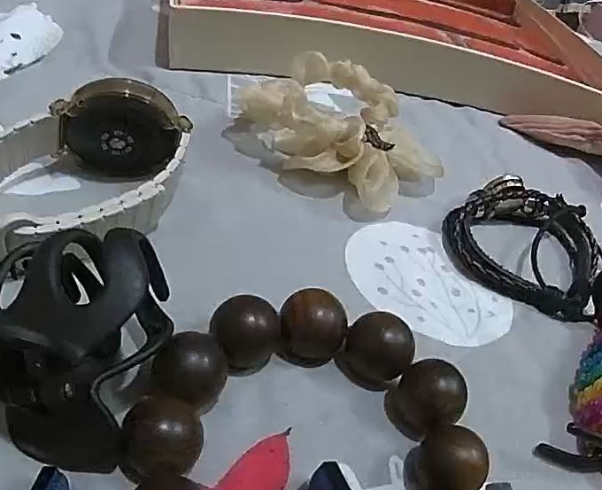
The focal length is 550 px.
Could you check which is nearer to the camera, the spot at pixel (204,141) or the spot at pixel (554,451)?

The spot at pixel (554,451)

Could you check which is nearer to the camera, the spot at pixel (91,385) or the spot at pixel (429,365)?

The spot at pixel (91,385)

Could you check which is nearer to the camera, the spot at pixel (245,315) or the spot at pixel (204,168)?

The spot at pixel (245,315)

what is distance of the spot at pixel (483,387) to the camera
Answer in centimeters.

15.7 centimeters

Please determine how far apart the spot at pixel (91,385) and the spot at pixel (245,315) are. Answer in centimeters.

4.6 centimeters

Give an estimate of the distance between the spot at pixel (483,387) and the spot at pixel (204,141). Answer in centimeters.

14.2 centimeters

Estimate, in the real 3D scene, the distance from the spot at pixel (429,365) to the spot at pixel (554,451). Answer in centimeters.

5.1 centimeters

